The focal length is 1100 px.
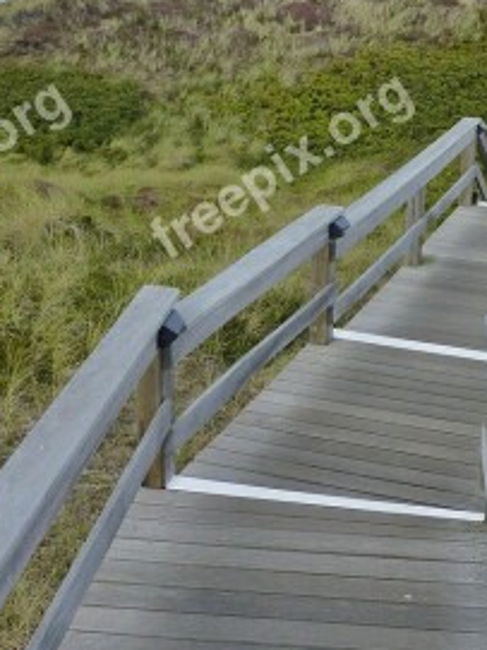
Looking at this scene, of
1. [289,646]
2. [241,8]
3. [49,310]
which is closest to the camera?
[289,646]

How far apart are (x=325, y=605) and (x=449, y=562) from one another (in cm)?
55

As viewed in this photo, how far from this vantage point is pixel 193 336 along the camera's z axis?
3982mm

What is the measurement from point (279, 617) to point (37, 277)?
5030mm

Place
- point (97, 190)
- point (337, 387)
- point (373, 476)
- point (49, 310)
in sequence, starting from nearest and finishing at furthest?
point (373, 476) < point (337, 387) < point (49, 310) < point (97, 190)

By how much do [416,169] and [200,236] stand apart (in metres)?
3.93

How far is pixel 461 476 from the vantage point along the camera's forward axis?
189 inches

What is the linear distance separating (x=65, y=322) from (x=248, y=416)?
241 centimetres

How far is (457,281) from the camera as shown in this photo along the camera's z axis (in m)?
7.99

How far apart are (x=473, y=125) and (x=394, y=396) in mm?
4649

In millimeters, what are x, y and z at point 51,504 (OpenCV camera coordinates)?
(-436, 410, 2615)

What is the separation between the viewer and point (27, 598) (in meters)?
4.47

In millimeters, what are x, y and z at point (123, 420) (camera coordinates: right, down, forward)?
(-669, 536, 6356)

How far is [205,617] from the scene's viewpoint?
11.8 ft

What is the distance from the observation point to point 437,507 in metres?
4.48

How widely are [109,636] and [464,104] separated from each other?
16.7 meters

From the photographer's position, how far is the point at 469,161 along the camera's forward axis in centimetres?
1053

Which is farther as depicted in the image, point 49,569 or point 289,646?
point 49,569

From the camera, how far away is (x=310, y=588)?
3.76 meters

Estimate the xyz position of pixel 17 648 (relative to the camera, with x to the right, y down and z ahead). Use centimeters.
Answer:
(-80, 116, 413)

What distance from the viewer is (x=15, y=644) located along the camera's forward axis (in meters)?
4.15

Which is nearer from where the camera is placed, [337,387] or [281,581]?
[281,581]

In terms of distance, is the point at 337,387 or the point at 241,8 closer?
the point at 337,387
